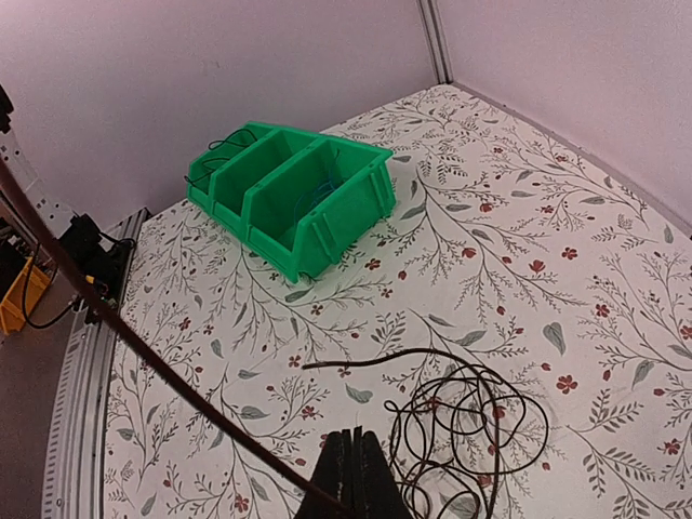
Input: Would the tool's pointing direction hit within 4 centimeters of the green three-compartment bin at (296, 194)? Answer yes or no.
Output: No
Input: How far past the fingertips, in the pointing direction, is the green three-compartment bin?
Output: 41.1 centimeters
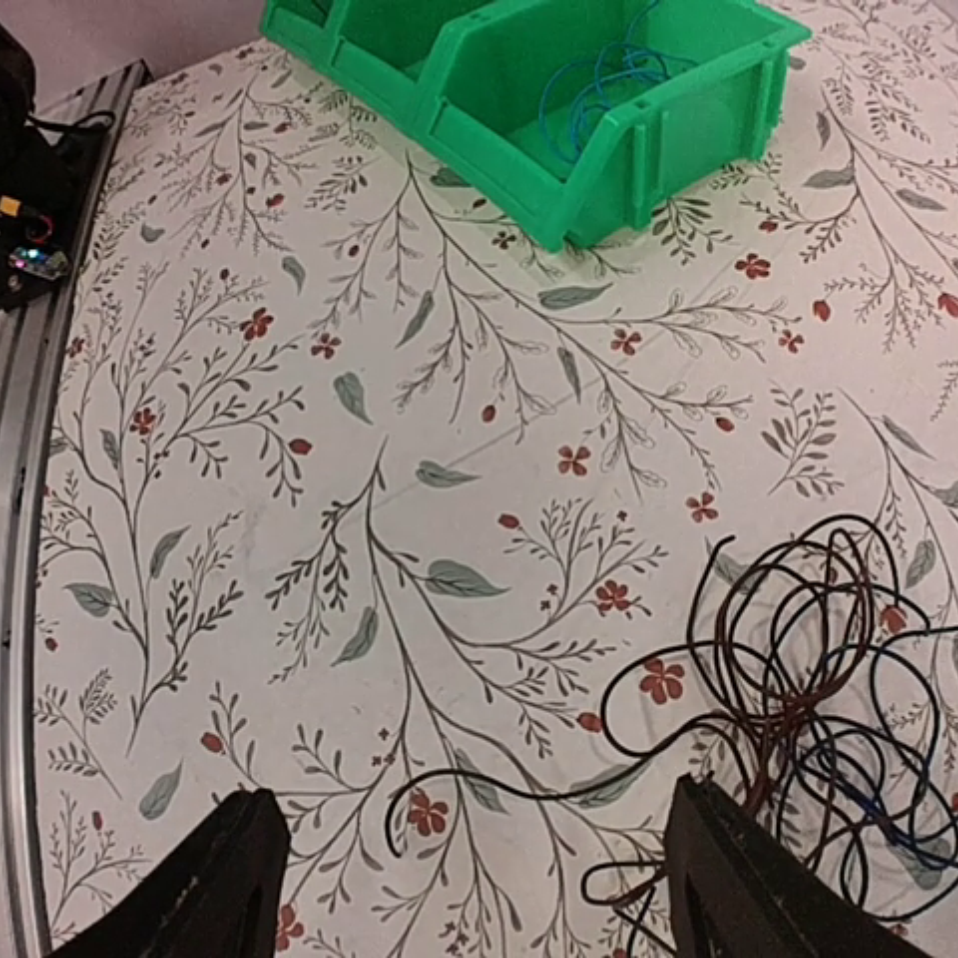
Input: How far past the fingertips, in the pointing direction, is the green three-compartment bin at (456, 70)?
Output: 30.4 centimeters
